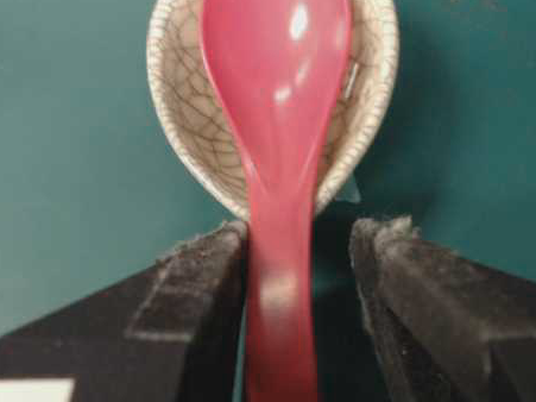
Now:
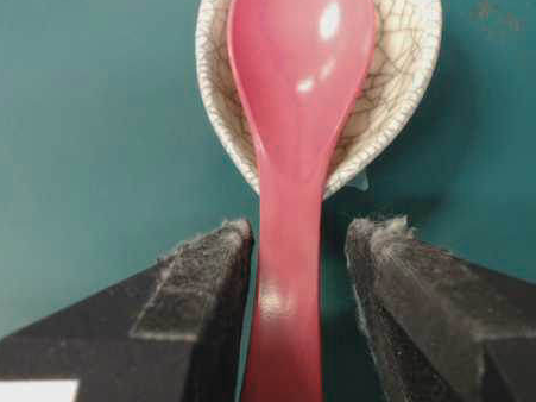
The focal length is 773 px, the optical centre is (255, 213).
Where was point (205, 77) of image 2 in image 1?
[164, 106]
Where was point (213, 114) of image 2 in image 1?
[176, 142]
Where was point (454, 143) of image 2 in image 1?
[440, 135]
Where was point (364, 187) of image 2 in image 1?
[350, 194]
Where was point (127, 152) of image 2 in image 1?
[103, 195]
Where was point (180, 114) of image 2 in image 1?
[153, 149]
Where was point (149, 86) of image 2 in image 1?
[119, 125]
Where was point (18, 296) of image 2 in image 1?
hidden
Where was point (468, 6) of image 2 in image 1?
out of view
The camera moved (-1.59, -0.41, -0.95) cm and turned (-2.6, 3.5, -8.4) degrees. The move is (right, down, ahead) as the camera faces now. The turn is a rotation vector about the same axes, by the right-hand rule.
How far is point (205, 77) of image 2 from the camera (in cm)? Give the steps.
Match in image 1: (164, 106)
Lens distortion: small
Corrected for the turn = (164, 106) rotated by (2.6, -3.5, 8.4) degrees = (135, 53)
Shift in x = 135 - 205 = -70 px
Pixels from centre = 135 - 255 = -120 px
Depth = (focal length * move right - pixels from centre * move ahead) / shift = (773 * (-1.59) - (-120) * (-0.95)) / (-70) = (-1229.07 - 114) / (-70) = -1343.07 / (-70) = 19.2 cm
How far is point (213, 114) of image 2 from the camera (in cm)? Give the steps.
Match in image 1: (176, 142)
Lens distortion: small
Corrected for the turn = (176, 142) rotated by (2.6, -3.5, 8.4) degrees = (142, 91)
Shift in x = 142 - 213 = -71 px
Pixels from centre = 142 - 255 = -113 px
Depth = (focal length * move right - pixels from centre * move ahead) / shift = (773 * (-1.59) - (-113) * (-0.95)) / (-71) = (-1229.07 - 107.35) / (-71) = -1336.42 / (-71) = 18.8 cm
